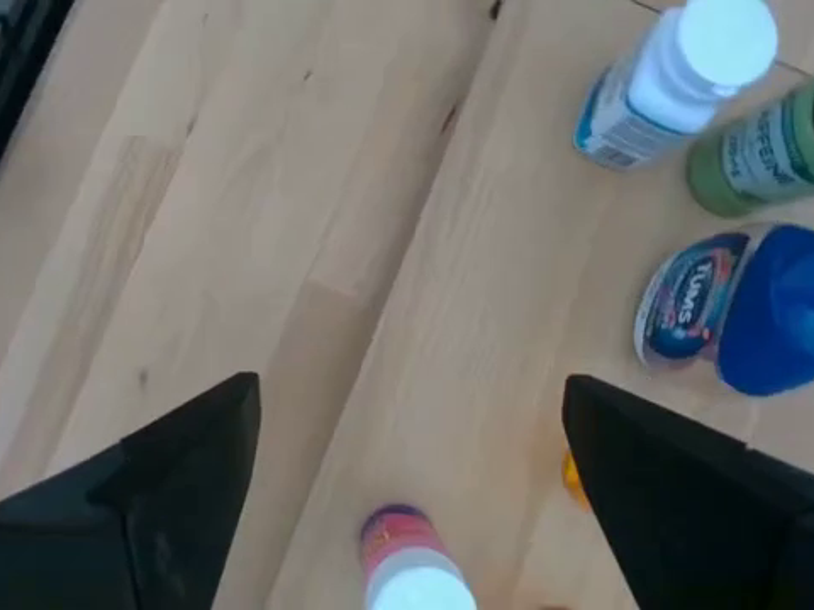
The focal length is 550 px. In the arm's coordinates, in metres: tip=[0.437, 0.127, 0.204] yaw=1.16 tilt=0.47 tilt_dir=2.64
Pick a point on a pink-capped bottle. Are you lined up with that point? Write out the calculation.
Pink-capped bottle: at (404, 560)
Going straight down, the gripper lands at: (363, 378)
Error right in the picture ≈ 0.013 m
Error up in the picture ≈ -0.066 m
Picture right, in the arm's axes = (cos(yaw), sin(yaw)) = (cos(1.16), sin(1.16)) = (0.399, 0.917)
Picture up, in the arm's axes = (-sin(yaw), cos(yaw)) = (-0.917, 0.399)
Move = error right × picture right + error up × picture up = 0.013 × (0.399, 0.917) + (-0.066) × (-0.917, 0.399) = (0.066, -0.014) m
Goal = tip + move = (0.437, 0.127) + (0.066, -0.014) = (0.503, 0.113) m
Distance to move = √(0.066² + (-0.014)²) = 0.067 m
Lined up (within 0.02 m)? 0.067 ≥ 0.02, so no
